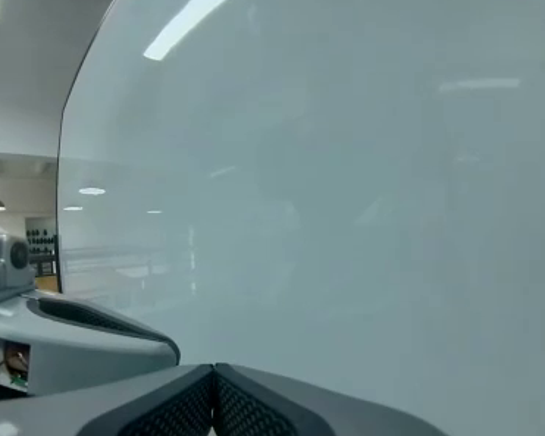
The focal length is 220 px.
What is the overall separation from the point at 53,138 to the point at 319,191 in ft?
10.53

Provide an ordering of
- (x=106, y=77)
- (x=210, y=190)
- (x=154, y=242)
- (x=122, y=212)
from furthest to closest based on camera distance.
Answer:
1. (x=106, y=77)
2. (x=122, y=212)
3. (x=154, y=242)
4. (x=210, y=190)

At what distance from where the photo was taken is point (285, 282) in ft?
0.44

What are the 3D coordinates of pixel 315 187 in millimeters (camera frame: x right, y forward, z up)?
(24, 128, 17)

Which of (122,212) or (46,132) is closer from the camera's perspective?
(122,212)

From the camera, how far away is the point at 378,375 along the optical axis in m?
0.10

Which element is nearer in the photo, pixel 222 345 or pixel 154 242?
pixel 222 345

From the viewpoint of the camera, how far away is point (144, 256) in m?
0.23

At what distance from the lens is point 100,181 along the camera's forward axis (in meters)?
0.33

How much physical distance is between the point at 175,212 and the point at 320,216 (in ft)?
0.47

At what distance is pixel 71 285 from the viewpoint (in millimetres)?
511

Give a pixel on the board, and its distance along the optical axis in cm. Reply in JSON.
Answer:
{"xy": [375, 147], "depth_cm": 11.1}

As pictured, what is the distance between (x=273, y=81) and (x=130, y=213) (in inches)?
9.30

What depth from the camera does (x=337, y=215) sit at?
12.0 centimetres

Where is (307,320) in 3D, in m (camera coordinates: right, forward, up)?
(0.023, 0.124, -0.059)

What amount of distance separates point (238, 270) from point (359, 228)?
0.09 meters

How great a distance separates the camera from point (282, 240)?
5.44 inches

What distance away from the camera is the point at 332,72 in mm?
122
